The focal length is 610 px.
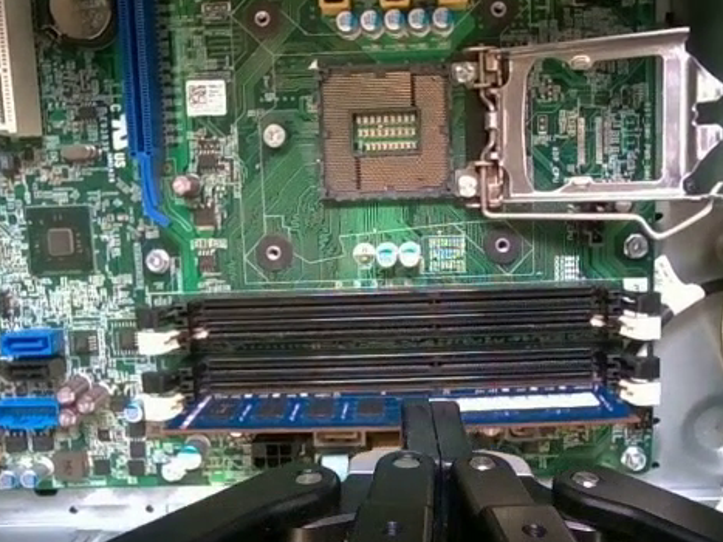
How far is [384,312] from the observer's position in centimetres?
19.8

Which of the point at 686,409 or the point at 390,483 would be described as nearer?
the point at 390,483

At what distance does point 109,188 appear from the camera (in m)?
0.204

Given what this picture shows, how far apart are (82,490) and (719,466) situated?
0.760ft

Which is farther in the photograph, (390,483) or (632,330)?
(632,330)

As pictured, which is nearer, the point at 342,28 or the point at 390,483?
the point at 390,483

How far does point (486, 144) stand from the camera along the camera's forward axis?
0.193m

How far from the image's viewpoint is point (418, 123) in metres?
0.193

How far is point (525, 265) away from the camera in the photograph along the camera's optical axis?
0.198 metres

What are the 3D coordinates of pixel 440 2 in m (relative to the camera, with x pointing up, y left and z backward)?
(0.082, -0.024, -0.183)

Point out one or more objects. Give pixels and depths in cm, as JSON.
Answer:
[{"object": "ram", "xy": [293, 409], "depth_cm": 19.0}, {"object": "open processor socket", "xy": [386, 132], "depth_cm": 19.5}]

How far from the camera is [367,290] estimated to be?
0.656 feet

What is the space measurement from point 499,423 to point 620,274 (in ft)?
0.218

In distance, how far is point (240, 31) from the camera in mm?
194

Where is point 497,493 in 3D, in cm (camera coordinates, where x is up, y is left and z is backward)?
(-3.8, -2.4, -10.5)

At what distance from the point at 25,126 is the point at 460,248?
143 mm

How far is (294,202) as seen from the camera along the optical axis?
0.200m

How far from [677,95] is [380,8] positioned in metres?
0.092
